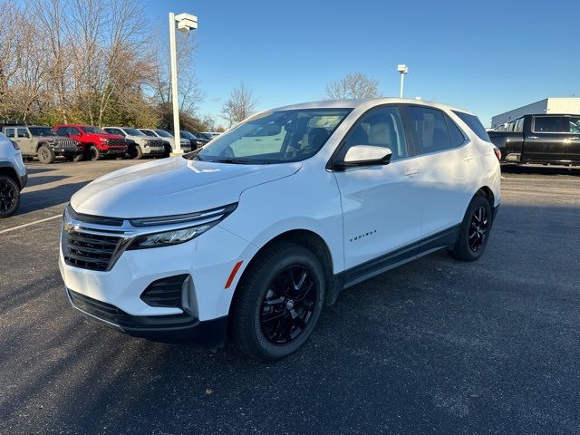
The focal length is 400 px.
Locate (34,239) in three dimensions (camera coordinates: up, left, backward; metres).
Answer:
(-0.31, 3.61, -5.68)

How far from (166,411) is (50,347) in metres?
1.24

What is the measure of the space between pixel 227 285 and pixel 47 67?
1328 inches

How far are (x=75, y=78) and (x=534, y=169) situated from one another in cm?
3107

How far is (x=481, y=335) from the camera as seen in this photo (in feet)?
9.95

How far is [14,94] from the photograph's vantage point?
2723 centimetres

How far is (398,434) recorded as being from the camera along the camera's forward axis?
6.75 feet

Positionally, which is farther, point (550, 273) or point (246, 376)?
point (550, 273)

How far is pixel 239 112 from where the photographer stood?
169 ft

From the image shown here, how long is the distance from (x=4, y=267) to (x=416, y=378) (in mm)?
4479

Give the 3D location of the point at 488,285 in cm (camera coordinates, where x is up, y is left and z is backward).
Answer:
(-68, -199, -402)

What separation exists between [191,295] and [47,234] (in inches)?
192

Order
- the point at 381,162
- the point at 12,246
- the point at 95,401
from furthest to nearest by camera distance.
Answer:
the point at 12,246, the point at 381,162, the point at 95,401

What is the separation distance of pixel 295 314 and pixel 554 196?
9.20 meters

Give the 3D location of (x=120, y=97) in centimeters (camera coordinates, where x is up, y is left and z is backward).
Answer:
(994, 1407, -3325)

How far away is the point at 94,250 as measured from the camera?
7.50ft

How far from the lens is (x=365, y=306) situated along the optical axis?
3529 millimetres

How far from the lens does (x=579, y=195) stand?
9.62 meters

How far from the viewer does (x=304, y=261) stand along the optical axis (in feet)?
8.71

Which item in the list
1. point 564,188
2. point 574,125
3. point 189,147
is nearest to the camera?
point 564,188

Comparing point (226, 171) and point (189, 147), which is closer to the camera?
point (226, 171)

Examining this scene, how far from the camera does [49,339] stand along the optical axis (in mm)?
3008
